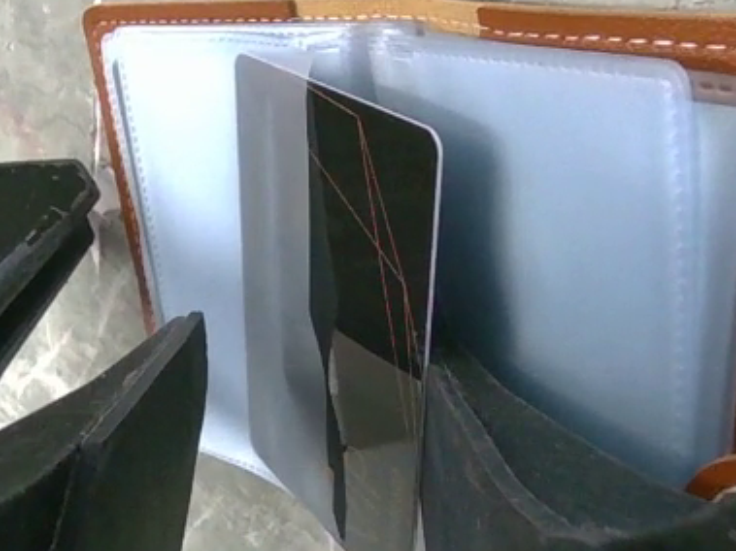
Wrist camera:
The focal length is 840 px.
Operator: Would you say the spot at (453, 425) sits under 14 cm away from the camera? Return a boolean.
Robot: true
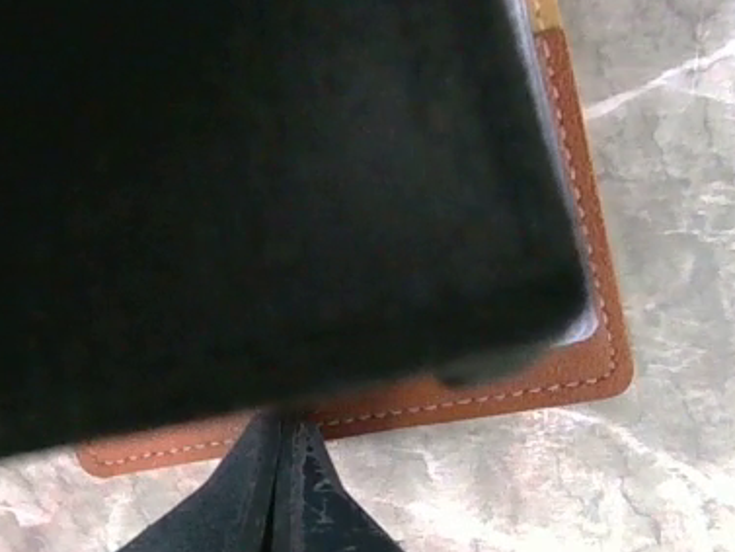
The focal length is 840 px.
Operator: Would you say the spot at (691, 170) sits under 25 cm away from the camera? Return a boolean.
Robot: true
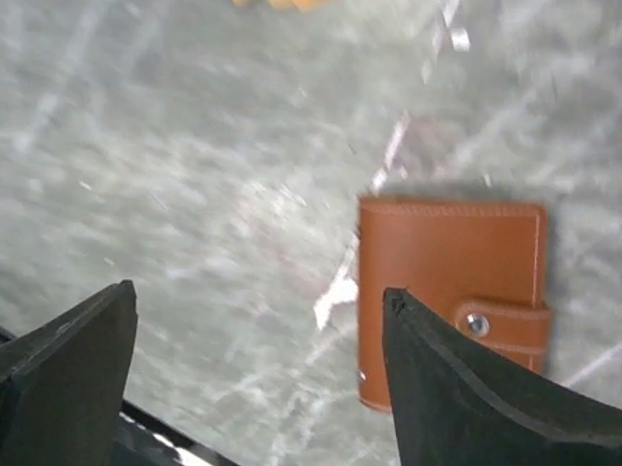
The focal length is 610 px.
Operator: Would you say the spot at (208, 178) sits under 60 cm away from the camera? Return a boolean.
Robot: true
